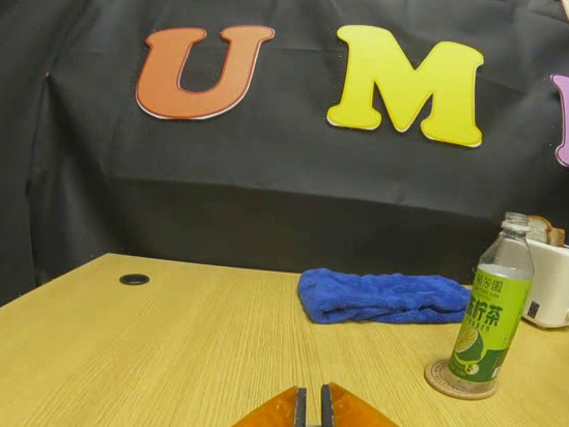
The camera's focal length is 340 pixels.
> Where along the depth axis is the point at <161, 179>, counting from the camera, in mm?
631 mm
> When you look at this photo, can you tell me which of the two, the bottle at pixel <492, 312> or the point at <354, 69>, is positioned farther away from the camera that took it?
the point at <354, 69>
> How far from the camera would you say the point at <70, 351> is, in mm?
259 mm
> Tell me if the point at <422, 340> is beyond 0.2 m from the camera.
yes
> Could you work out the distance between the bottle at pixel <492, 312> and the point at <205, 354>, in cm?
28.1 cm
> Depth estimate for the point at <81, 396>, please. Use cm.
19.5 cm
